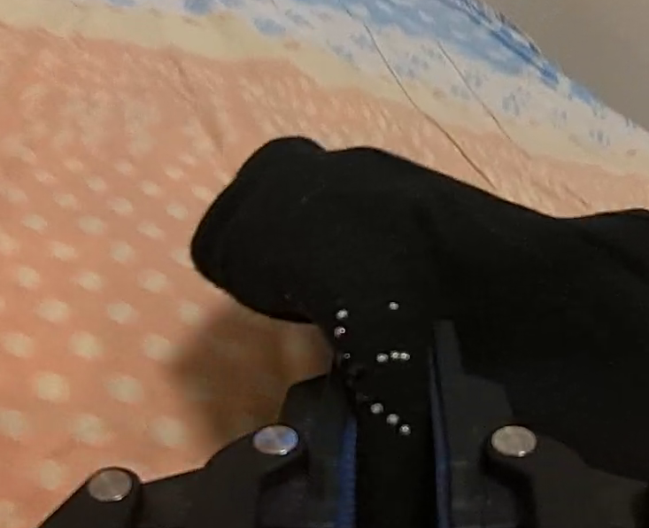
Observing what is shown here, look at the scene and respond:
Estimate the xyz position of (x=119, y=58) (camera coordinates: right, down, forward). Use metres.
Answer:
(-0.148, -0.138, 0.343)

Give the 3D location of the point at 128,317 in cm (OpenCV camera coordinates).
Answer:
(-7.3, 2.1, 19.3)

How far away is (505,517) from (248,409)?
125mm

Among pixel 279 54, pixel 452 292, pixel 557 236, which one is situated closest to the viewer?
pixel 452 292

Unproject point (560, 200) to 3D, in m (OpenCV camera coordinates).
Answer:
(0.203, -0.052, 0.433)

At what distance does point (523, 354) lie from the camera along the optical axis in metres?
0.149

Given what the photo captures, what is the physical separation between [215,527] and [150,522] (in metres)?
0.013

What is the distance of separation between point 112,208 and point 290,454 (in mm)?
182

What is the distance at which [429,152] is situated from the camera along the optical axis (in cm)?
40.5

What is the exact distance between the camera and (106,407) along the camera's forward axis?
16.6 cm

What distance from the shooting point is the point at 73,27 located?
35.1cm

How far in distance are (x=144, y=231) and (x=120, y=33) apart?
8.99 inches

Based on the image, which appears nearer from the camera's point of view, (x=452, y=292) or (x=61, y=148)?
(x=452, y=292)

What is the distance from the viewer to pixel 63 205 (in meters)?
0.225

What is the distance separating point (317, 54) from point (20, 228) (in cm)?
34.4

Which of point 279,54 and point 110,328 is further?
point 279,54

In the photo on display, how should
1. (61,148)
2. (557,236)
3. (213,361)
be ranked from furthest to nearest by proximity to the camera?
(61,148), (213,361), (557,236)

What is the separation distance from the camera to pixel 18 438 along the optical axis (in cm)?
14.4

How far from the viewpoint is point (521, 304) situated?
0.508ft

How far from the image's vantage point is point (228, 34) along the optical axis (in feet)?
1.430

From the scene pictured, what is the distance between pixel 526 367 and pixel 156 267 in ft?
0.482

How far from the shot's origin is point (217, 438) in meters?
0.174
